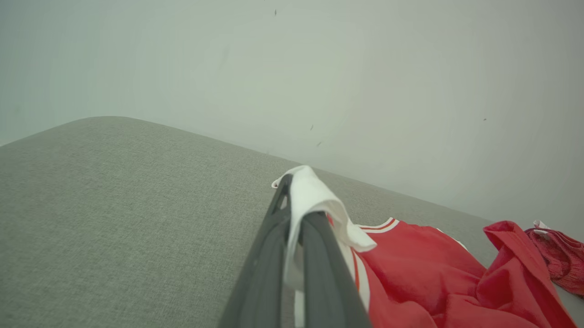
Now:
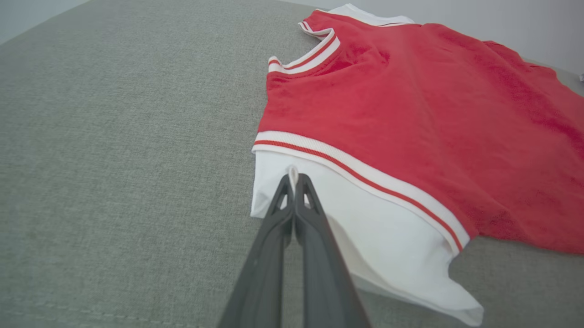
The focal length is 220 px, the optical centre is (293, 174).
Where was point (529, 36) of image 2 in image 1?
[463, 191]
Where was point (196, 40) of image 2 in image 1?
[138, 225]
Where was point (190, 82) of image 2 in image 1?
[108, 306]
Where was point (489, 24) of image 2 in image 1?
[429, 180]
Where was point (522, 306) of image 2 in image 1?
out of view
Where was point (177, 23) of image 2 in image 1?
[125, 195]
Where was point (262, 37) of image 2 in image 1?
[216, 222]
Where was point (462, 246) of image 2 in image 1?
out of view
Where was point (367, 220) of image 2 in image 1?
out of view
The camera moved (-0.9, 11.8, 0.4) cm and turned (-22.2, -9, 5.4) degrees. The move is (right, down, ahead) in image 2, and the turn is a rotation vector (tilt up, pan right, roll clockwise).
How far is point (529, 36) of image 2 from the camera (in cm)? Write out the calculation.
Same point in image 1: (463, 191)
Lens distortion: too large to triangulate
Depth: about 49.8 cm
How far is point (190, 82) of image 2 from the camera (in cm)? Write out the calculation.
Same point in image 1: (108, 306)
Lens distortion: too large to triangulate
Depth: about 18.8 cm
